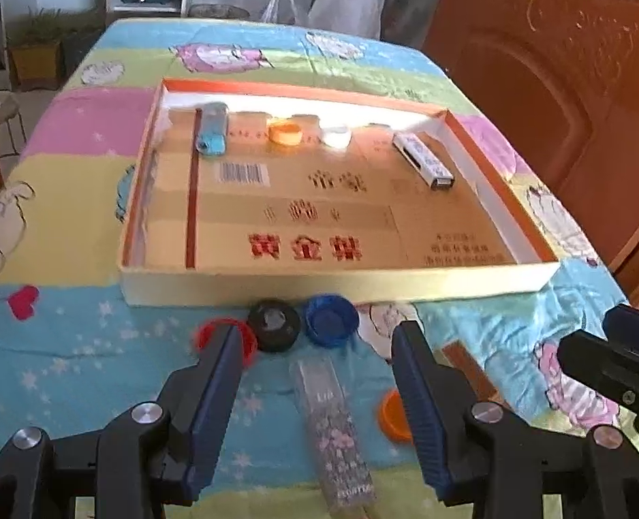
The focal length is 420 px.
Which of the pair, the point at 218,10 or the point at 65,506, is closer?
the point at 65,506

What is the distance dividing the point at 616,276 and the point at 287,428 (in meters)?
0.679

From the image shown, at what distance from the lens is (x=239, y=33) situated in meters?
0.550

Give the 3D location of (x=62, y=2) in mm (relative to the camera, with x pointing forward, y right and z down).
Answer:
(1394, -1209, -1163)

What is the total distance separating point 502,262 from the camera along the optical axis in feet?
1.033

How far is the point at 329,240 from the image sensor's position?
28.6 centimetres

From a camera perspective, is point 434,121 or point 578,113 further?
point 578,113

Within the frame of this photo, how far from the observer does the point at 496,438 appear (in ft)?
0.231

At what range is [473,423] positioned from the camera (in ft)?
0.249

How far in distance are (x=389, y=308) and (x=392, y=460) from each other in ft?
0.326

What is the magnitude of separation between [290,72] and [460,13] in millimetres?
706

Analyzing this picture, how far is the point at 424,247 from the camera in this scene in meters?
0.305

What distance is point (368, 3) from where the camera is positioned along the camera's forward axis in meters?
1.289

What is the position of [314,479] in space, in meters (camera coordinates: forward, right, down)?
(0.181, -0.002, 0.106)

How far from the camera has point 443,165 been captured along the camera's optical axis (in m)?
0.390

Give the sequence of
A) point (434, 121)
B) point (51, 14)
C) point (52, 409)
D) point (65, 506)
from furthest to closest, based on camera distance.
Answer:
point (51, 14) > point (434, 121) > point (52, 409) > point (65, 506)

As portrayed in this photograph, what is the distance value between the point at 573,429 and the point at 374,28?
1495 millimetres

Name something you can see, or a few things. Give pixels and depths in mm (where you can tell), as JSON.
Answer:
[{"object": "teal tube", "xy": [212, 137], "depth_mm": 311}, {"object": "shallow cardboard tray", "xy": [338, 283], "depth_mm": 235}, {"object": "clear patterned tube", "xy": [335, 433]}, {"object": "white patterned box", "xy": [424, 159], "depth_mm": 365}, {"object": "orange cap", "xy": [393, 416]}, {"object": "white cap", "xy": [336, 137], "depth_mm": 365}]
